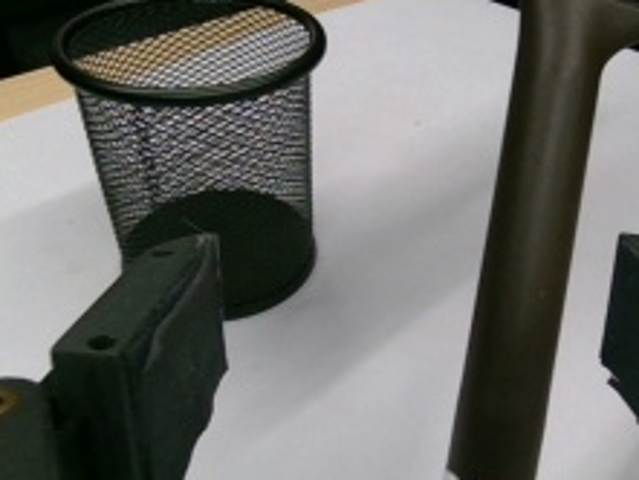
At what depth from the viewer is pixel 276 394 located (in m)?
0.224

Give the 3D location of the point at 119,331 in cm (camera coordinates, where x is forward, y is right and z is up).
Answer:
(7.5, -2.3, -1.1)

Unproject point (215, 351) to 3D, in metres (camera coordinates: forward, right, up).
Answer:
(0.098, -0.016, -0.017)

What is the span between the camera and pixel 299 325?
249 millimetres

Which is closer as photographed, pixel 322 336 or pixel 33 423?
pixel 33 423

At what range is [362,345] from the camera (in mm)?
241

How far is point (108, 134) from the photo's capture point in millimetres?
209

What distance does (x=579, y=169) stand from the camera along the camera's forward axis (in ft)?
0.411

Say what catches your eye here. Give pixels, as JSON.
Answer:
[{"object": "mesh cup", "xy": [189, 134]}]

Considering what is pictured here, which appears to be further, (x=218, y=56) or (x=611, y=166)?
(x=611, y=166)

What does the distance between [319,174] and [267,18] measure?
0.099 meters

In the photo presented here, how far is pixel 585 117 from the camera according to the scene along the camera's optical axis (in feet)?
0.414

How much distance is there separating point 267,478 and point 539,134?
0.446 ft

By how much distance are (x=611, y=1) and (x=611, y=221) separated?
7.75 inches

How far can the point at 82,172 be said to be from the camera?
335 mm

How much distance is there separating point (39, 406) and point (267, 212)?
165mm

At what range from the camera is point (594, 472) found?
7.72 inches

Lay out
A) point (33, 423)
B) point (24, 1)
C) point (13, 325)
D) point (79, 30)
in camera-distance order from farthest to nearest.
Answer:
point (24, 1) > point (13, 325) > point (79, 30) > point (33, 423)
